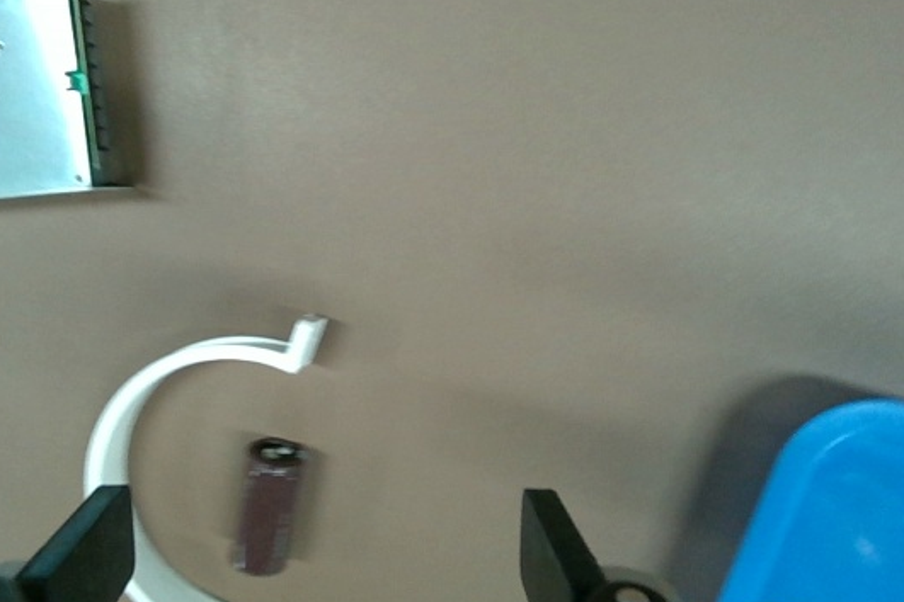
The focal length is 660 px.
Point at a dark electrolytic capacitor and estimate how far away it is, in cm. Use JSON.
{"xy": [278, 461], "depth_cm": 31.8}
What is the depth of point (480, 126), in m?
0.299
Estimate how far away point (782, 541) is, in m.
0.273
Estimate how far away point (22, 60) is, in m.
0.291
